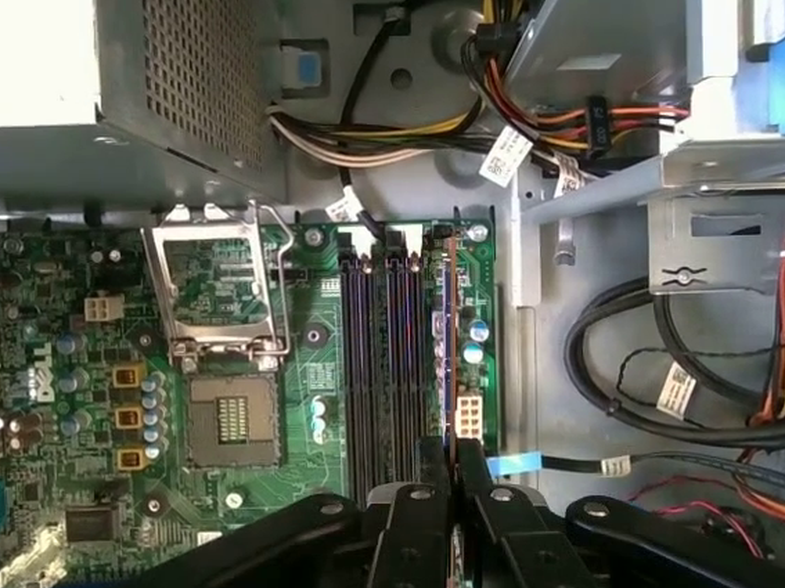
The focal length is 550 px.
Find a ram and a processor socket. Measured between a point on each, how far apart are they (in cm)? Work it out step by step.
Ram: at (445, 341), depth: about 23.1 cm
Processor socket: at (224, 412), depth: about 24.3 cm
Gap across the image: about 10.3 cm
Depth gap = 24.3 - 23.1 = 1.2 cm
Straight-line distance = sqrt(gap across the image^2 + depth gap^2) = sqrt(10.3^2 + 1.2^2) = 10.4 cm
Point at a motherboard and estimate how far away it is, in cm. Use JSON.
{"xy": [53, 404], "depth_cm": 24.3}
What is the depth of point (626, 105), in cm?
23.2
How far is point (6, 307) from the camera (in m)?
0.240
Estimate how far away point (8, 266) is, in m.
0.240
